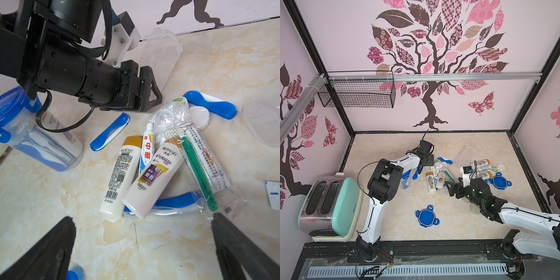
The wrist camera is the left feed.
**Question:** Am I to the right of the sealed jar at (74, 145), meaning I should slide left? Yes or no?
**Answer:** Yes

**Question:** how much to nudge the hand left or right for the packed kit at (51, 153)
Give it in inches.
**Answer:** 6.4 inches to the left

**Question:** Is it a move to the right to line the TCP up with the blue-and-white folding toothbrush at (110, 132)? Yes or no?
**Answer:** No

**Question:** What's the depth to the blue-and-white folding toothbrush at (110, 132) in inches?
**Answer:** Approx. 12.8 inches

